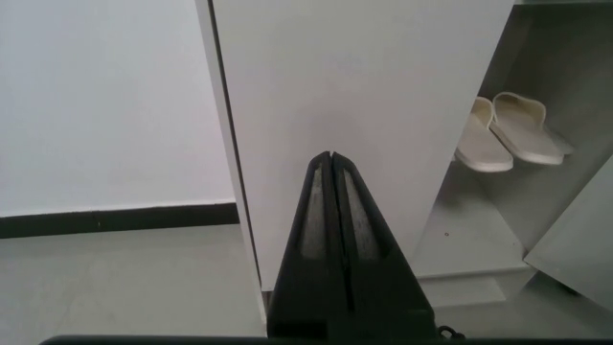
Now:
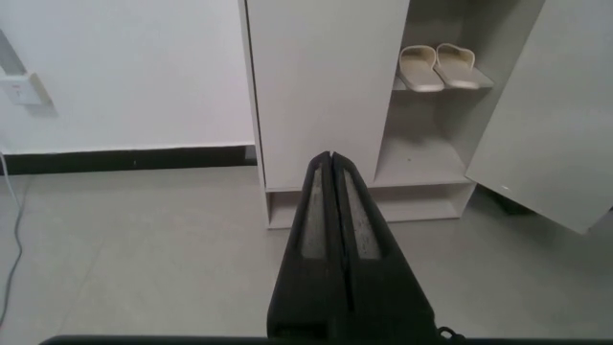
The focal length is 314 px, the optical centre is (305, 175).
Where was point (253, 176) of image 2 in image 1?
[245, 242]
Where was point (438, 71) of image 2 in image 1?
[496, 132]
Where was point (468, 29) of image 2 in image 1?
[531, 66]
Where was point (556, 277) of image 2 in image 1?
out of view
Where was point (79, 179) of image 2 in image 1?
[28, 246]
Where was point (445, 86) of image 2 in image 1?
[514, 161]
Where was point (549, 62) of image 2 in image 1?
out of view
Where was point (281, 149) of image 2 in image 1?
[276, 252]
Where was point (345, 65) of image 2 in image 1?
[374, 150]
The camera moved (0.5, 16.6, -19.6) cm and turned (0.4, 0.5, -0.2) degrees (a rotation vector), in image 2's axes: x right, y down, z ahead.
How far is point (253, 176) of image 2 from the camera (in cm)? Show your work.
Match in image 1: (245, 242)
Lens distortion: small
Corrected for the turn = (245, 242) rotated by (-0.4, -0.5, 0.2) degrees = (242, 244)
Shift in y = 244 − 176 = 68 px
Pixels from centre = 244 − 175 = 69 px
Depth = (focal length × move down − pixels from centre × move ahead) ÷ shift = (314 × 16.6 − 69 × (-19.6)) ÷ 68 = (5212.4 − (-1352.4)) ÷ 68 = 6564.8 ÷ 68 = 96.5 cm
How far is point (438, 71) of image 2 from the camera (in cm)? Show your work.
Match in image 1: (496, 132)
Lens distortion: small
Corrected for the turn = (496, 132) rotated by (-0.4, -0.5, 0.2) degrees = (492, 135)
Shift in y = 135 − 71 = 64 px
Pixels from centre = 135 − 175 = -40 px
Depth = (focal length × move down − pixels from centre × move ahead) ÷ shift = (314 × 16.6 − (-40) × (-19.6)) ÷ 64 = (5212.4 − 784) ÷ 64 = 4428.4 ÷ 64 = 69.2 cm
